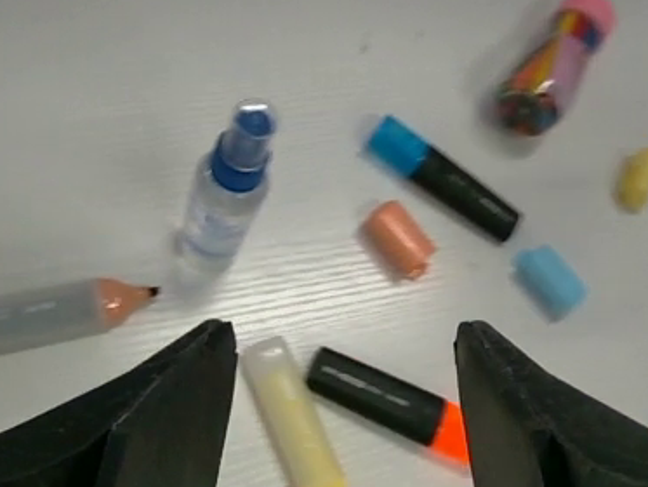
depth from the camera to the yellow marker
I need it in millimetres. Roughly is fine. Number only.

331

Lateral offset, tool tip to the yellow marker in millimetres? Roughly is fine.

left: 29

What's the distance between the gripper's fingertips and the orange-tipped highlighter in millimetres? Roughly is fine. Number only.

205

